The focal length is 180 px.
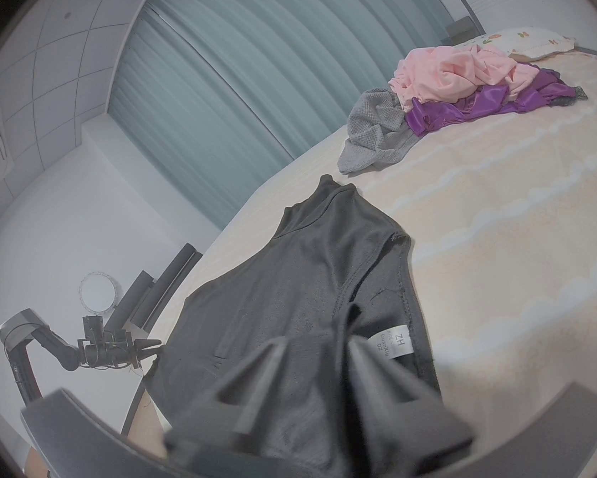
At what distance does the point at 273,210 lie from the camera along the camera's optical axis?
1.816ft

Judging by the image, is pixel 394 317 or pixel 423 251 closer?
pixel 394 317

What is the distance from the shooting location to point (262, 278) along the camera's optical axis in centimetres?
27.4

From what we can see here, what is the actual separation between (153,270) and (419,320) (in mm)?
2654

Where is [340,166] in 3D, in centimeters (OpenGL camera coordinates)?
(8.0, 13.9, -33.8)

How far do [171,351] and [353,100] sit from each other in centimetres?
165.1

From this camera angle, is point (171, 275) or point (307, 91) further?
point (171, 275)

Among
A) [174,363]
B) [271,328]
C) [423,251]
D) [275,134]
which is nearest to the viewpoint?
[423,251]

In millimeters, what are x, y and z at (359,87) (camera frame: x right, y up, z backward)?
(419, 1094, -1062)

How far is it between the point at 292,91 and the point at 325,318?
1608mm

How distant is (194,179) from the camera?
2110mm

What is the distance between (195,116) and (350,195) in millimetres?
2054

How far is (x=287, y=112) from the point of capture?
4.371 feet

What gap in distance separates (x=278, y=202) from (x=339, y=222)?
0.39 meters

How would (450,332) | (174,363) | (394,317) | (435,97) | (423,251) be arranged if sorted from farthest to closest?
(174,363) → (435,97) → (423,251) → (394,317) → (450,332)

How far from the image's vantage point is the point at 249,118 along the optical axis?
1.45 metres

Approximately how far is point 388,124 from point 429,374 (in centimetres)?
34.1

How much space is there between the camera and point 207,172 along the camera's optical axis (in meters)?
2.00

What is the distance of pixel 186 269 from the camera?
213.9 centimetres

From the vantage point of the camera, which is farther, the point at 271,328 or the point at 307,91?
the point at 307,91

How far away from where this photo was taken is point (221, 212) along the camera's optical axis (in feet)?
7.86

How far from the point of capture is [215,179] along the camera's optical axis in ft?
6.63

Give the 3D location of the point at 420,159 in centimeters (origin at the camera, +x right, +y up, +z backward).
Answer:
(16.9, 11.4, -21.5)
